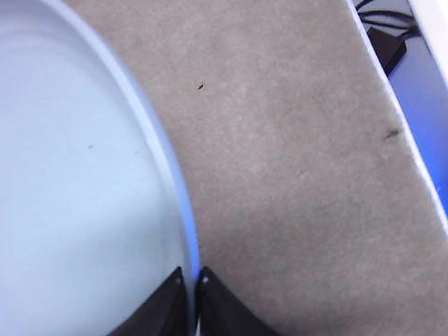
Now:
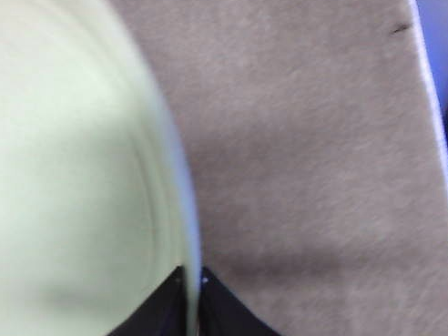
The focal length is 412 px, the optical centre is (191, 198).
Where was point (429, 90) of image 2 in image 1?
[428, 185]
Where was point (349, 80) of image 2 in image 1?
[353, 180]
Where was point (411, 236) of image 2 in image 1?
[434, 322]
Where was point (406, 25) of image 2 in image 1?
[397, 131]
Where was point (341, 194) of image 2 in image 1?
[361, 284]
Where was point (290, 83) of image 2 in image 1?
[300, 184]
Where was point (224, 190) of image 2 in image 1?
[249, 286]
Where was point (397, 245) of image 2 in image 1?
[423, 332]
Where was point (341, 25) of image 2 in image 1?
[338, 134]
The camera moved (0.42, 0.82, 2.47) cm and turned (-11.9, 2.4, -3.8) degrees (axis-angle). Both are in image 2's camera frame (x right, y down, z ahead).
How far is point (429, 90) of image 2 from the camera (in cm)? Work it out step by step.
Match in image 1: (428, 185)
Lens distortion: small
With the camera's turn undone = (428, 185) rotated by (11.9, -2.4, 3.8) degrees = (414, 114)
Parallax in y = 114 - 90 = 24 px
Pixels from centre = 114 - 198 = -84 px
Depth = (focal length · move down - pixels from centre · move ahead) / parallax = (412 · 0.82 - (-84) · 2.47) / 24 = (337.84 - (-207.48)) / 24 = 545.32 / 24 = 22.7 cm
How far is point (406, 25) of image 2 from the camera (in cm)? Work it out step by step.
Match in image 1: (397, 131)
Lens distortion: small
With the camera's turn undone = (397, 131) rotated by (11.9, -2.4, 3.8) degrees = (393, 55)
Parallax in y = 55 - 25 = 30 px
Pixels from centre = 55 - 198 = -143 px
Depth = (focal length · move down - pixels from centre · move ahead) / parallax = (412 · 0.82 - (-143) · 2.47) / 30 = (337.84 - (-353.21)) / 30 = 691.05 / 30 = 23.0 cm
